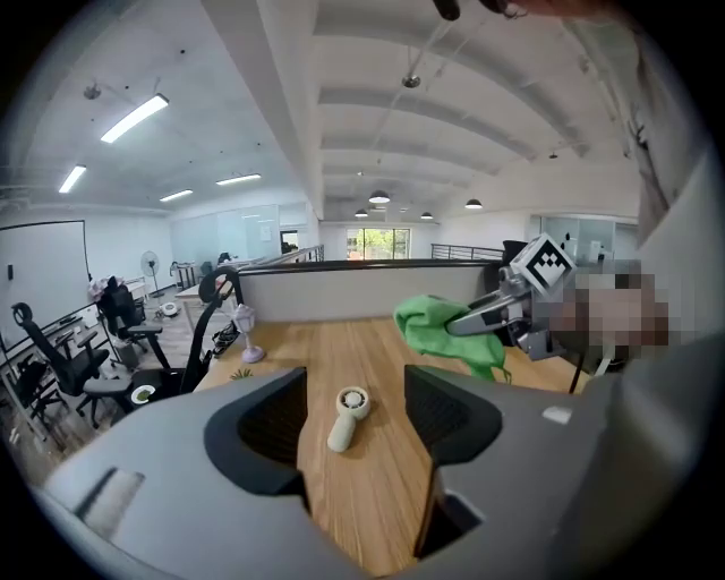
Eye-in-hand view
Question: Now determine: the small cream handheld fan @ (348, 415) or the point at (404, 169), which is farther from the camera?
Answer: Probably the point at (404, 169).

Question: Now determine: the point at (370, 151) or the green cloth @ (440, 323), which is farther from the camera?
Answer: Probably the point at (370, 151).

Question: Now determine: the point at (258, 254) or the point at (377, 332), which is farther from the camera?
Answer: Probably the point at (258, 254).

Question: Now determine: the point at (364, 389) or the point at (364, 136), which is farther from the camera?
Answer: Probably the point at (364, 136).

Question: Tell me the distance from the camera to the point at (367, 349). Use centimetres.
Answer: Somewhere near 58.5 cm.

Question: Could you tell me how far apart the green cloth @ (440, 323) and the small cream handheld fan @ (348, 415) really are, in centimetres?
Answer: I'd say 26.5 cm.

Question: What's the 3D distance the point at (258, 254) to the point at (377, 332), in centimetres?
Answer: My estimate is 568.8 cm.

